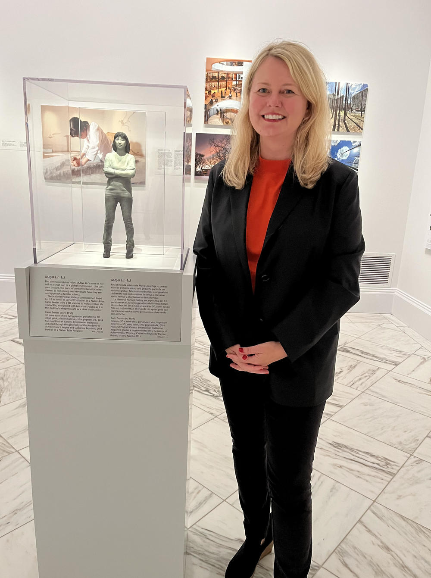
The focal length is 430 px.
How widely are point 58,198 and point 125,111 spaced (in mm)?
387

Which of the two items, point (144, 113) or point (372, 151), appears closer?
point (144, 113)

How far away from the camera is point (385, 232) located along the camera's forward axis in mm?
5430

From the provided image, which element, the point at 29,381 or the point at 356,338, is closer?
the point at 29,381

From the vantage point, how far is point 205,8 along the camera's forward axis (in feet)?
15.3

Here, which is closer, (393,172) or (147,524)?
(147,524)

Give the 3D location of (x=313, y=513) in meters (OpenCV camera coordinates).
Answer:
(0.50, 1.16, 2.21)

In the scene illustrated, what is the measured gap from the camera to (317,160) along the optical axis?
4.31ft

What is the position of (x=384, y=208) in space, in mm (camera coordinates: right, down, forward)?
(2105, -1005, 5336)

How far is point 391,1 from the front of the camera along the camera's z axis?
15.7 feet

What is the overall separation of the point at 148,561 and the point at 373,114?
5.09 m

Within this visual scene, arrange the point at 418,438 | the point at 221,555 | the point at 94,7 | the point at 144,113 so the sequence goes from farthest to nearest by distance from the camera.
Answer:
1. the point at 94,7
2. the point at 418,438
3. the point at 221,555
4. the point at 144,113

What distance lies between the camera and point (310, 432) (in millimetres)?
1444

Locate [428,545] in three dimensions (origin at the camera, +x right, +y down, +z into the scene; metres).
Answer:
(1.01, 1.22, 2.03)

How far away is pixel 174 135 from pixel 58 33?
4.27 meters

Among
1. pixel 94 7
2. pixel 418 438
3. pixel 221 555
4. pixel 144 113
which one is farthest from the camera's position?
pixel 94 7

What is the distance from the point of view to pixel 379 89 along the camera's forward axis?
4996mm

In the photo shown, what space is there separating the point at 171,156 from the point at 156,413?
89 centimetres

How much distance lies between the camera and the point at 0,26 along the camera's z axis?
4.63 metres

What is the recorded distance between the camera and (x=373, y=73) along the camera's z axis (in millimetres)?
4949

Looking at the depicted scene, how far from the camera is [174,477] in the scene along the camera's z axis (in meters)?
1.56

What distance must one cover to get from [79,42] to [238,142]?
4.19 m

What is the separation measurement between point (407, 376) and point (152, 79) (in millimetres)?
4046
